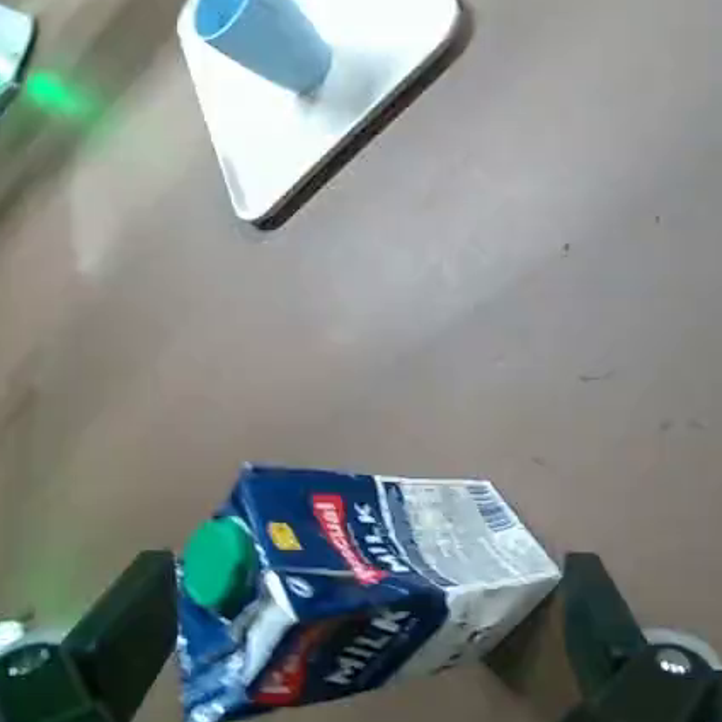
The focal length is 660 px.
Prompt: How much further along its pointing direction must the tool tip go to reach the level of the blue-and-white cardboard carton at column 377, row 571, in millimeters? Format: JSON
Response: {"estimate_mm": 97}

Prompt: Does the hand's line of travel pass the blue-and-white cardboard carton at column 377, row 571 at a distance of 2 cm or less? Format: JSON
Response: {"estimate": false}

